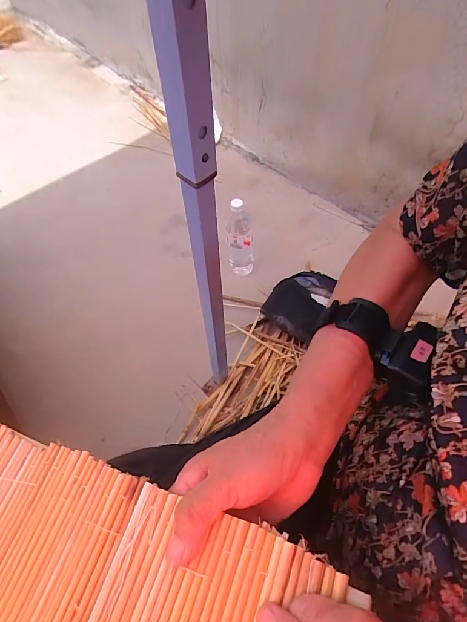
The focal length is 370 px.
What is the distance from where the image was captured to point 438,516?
23.0cm

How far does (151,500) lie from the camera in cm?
25.9

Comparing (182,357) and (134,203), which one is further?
(134,203)

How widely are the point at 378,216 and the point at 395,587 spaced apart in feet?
3.416

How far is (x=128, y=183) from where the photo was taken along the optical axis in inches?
53.41

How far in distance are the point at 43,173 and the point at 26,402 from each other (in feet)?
3.706

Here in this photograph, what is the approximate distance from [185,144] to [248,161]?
1.169m

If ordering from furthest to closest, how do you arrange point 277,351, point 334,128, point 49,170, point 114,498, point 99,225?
point 49,170 > point 99,225 > point 334,128 > point 277,351 > point 114,498

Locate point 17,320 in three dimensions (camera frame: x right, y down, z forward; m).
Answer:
(-0.598, 0.030, 1.052)

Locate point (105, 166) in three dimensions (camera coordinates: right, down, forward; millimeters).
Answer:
(-441, -500, 1329)

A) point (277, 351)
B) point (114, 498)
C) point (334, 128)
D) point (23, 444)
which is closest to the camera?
point (114, 498)

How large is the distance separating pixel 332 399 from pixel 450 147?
2.830 feet

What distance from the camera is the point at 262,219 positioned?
1.185 meters

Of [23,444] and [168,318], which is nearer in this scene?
[23,444]

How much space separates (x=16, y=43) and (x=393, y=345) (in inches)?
99.97

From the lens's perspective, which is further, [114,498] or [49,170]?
[49,170]

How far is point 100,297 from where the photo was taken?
3.735 ft

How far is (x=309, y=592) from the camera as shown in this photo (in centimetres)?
19.6

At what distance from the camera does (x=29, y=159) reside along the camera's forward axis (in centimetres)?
162.9

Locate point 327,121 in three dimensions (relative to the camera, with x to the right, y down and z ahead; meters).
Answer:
(0.272, -0.539, 1.073)

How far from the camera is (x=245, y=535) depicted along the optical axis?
226 mm

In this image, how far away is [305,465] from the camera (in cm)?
24.6

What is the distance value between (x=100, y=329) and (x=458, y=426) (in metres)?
0.995
